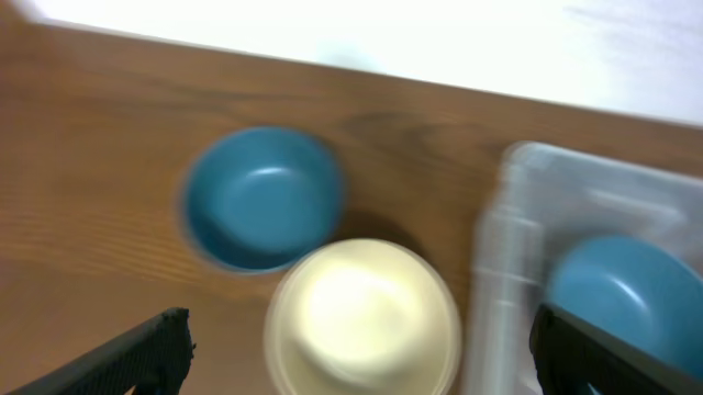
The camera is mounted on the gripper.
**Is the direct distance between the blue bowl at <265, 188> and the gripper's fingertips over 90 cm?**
no

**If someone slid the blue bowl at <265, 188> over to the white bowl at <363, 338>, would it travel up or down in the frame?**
down

